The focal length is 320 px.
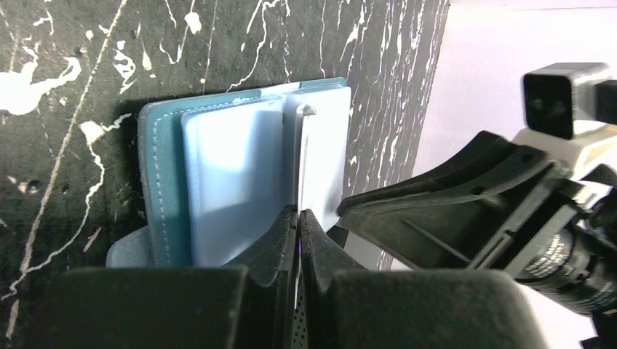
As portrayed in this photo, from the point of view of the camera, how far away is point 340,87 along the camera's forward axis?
0.646ft

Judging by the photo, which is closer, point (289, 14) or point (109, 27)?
point (109, 27)

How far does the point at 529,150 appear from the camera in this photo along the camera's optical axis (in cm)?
18.3

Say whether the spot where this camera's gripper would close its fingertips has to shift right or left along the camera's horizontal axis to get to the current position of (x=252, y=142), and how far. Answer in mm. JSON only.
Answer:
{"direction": "left", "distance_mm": 19}

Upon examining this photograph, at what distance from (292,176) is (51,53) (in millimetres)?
111

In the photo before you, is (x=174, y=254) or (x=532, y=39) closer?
(x=174, y=254)

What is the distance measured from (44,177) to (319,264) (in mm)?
72

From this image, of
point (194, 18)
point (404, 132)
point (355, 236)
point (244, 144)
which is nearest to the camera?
point (194, 18)

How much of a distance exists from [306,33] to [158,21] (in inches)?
3.67

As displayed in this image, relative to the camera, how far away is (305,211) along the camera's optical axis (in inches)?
5.47

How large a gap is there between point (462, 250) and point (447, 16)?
1.905ft

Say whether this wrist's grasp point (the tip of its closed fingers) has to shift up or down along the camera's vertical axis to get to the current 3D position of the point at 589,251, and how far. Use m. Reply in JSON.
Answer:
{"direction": "down", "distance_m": 0.031}

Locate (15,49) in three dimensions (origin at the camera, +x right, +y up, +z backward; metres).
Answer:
(-0.062, 0.028, -0.067)

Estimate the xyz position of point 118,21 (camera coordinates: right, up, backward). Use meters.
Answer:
(-0.050, 0.042, -0.084)

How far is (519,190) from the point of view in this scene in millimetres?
175

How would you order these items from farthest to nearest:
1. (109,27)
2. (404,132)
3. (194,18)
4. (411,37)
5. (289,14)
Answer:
(404,132) → (411,37) → (289,14) → (194,18) → (109,27)

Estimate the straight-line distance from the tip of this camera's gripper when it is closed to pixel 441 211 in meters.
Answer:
0.095

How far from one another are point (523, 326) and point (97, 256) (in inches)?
4.12

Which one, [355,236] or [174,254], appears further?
[355,236]

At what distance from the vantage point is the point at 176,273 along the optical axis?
0.110ft

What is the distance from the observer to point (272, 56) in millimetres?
148

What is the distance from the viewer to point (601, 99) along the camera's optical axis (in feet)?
0.586

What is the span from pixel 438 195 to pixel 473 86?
1.740 ft

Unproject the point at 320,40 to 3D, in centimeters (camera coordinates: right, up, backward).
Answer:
(1.0, 8.1, -18.5)

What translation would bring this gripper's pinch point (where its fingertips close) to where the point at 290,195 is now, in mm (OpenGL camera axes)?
(-4, 8, -19)

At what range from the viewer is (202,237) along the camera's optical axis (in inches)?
4.60

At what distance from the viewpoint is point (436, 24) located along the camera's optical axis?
20.74 inches
